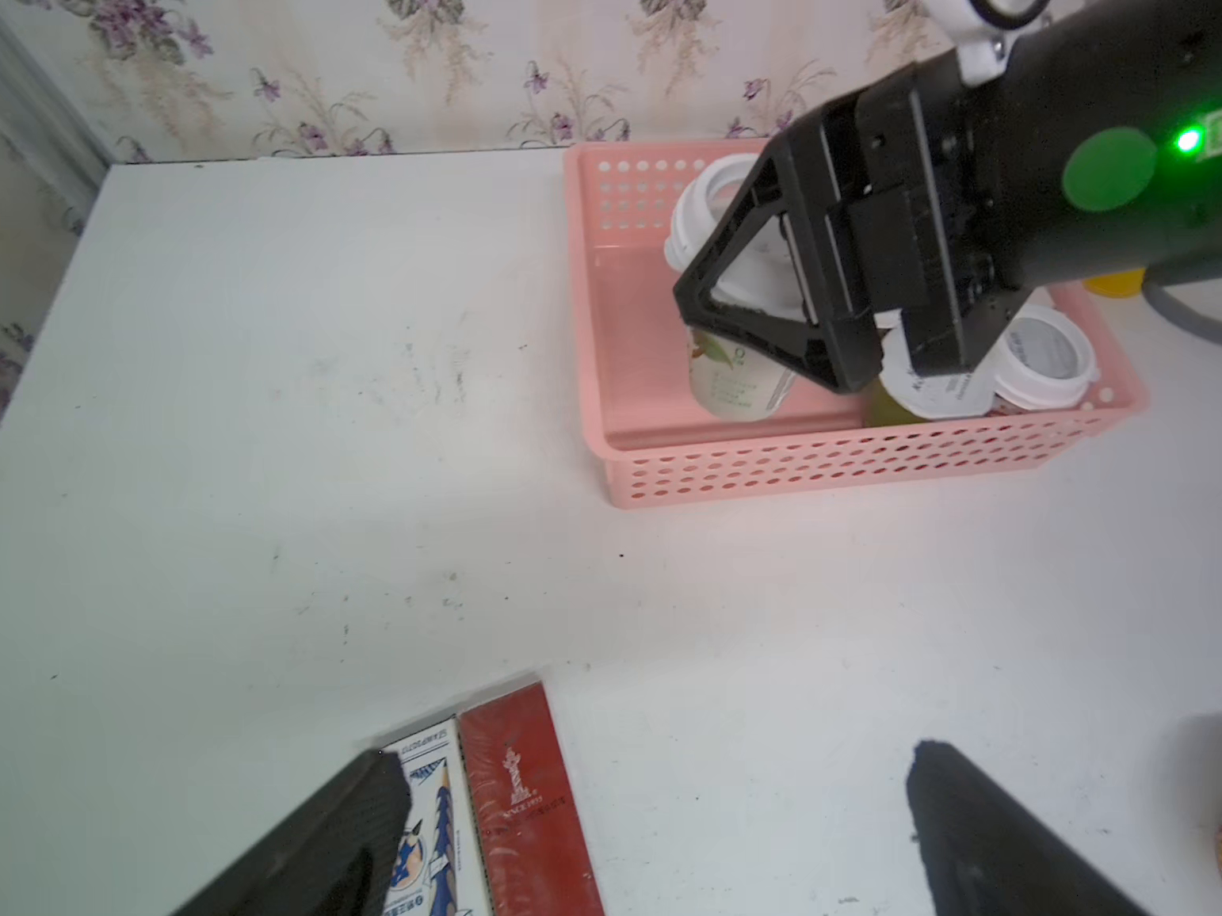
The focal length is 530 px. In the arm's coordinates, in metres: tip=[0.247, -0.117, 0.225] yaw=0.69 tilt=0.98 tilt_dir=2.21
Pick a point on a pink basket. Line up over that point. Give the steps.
Pink basket: pixel (672, 453)
Going straight down, the gripper lands at: (628, 783)
Gap right in the image ≈ 0.016 m
Gap up in the image ≈ 0.142 m
Image right, in the arm's axes = (cos(yaw), sin(yaw)) = (cos(0.69), sin(0.69)) = (0.771, 0.637)
Image up, in the arm's axes = (-sin(yaw), cos(yaw)) = (-0.637, 0.771)
Move = gap right × image right + gap up × image up = 0.016 × (0.771, 0.637) + 0.142 × (-0.637, 0.771) = (-0.078, 0.120) m
New position = tip + move = (0.247, -0.117) + (-0.078, 0.120) = (0.169, 0.003) m
Length of the move = √((-0.078)² + 0.120²) = 0.143 m
Already lined up (within 0.02 m)? 0.143 ≥ 0.02, so no
